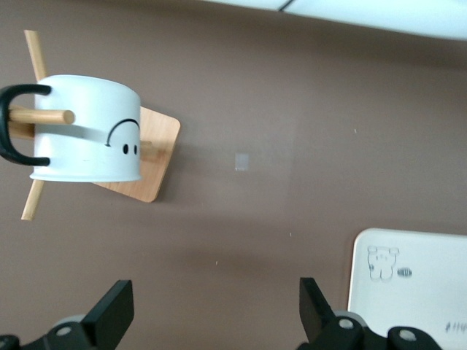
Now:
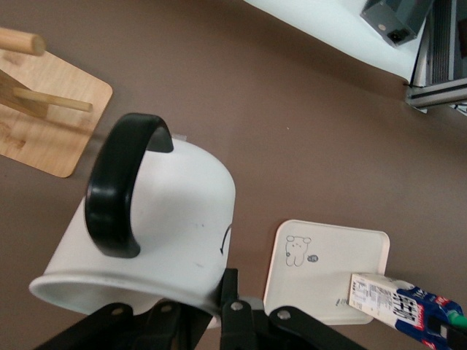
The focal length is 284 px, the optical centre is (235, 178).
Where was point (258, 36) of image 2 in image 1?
[310, 44]
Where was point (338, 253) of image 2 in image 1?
[440, 266]
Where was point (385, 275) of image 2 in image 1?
out of view
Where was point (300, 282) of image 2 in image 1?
[390, 299]
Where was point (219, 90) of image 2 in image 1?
[275, 105]
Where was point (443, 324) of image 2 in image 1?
out of view
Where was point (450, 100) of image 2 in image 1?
out of view
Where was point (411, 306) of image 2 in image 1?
out of view
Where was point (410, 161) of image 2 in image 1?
out of view
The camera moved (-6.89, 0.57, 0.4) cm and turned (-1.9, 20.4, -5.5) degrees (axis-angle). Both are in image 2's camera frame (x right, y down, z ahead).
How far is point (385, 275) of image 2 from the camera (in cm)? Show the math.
In image 1: out of view, so can't triangulate
Estimated depth ~ 68.3 cm
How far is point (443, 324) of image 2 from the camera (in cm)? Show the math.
In image 1: out of view, so can't triangulate
Estimated depth ~ 45.0 cm
